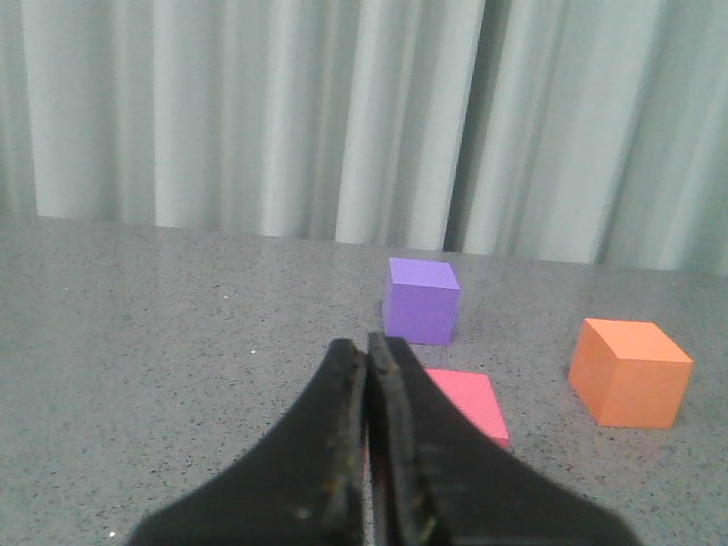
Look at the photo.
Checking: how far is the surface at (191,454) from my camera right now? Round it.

Approximately 36cm

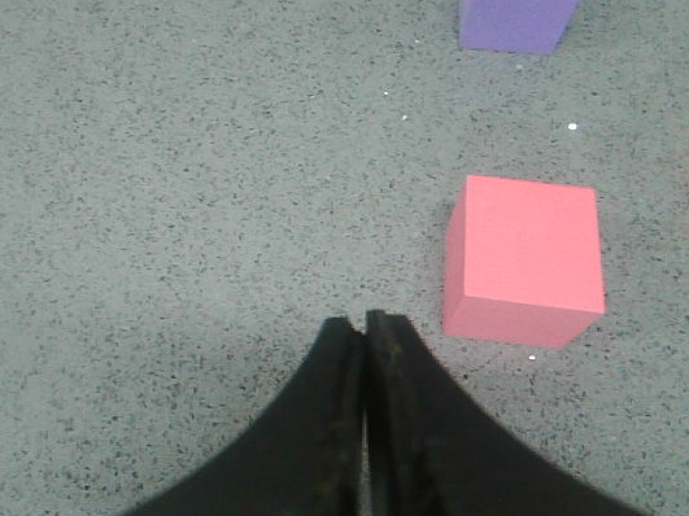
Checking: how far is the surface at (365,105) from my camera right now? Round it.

Approximately 38cm

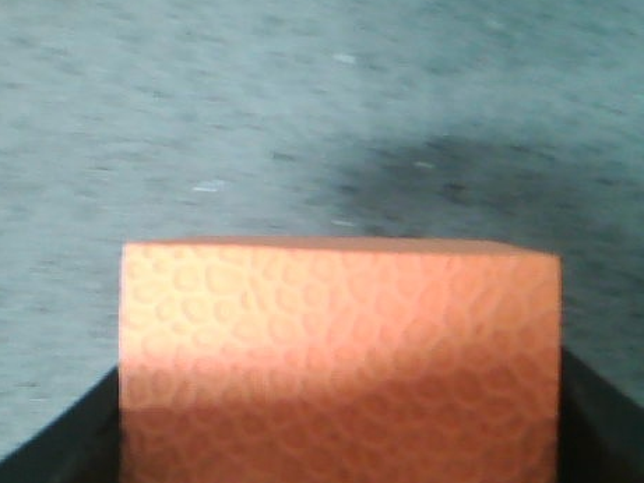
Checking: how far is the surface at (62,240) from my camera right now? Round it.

Approximately 22cm

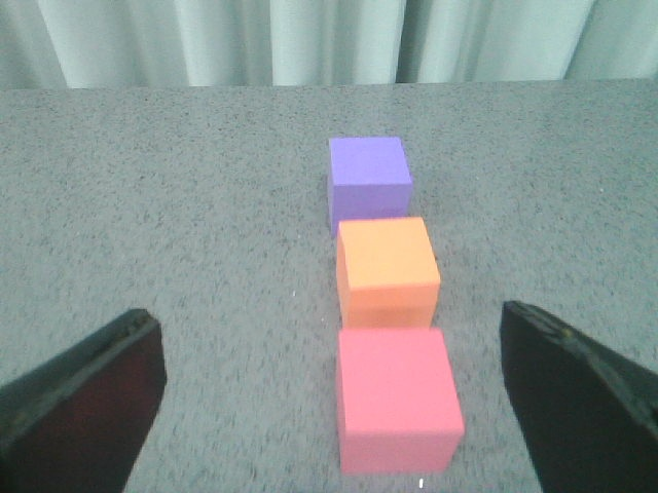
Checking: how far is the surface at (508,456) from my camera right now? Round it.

Approximately 30cm

